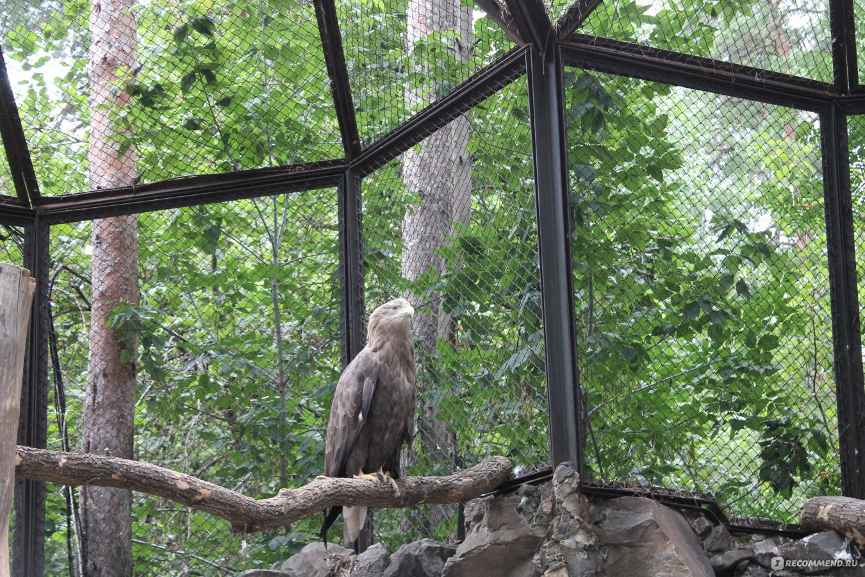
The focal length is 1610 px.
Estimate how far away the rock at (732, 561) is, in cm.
661.3
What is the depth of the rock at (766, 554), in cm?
660.9
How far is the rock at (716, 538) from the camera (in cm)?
668.7
